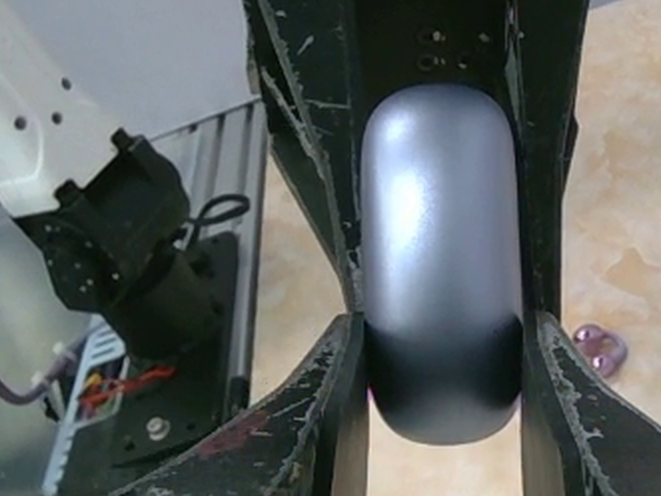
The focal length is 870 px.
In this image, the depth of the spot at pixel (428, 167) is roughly 13.5 cm.
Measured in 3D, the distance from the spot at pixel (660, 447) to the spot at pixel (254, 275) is 56.4 cm.
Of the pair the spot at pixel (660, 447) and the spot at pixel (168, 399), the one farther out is the spot at pixel (168, 399).
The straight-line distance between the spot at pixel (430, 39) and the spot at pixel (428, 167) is 7.0 cm.
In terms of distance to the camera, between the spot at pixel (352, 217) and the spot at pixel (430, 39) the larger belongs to the spot at pixel (430, 39).
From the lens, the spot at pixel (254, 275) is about 64.4 cm away.
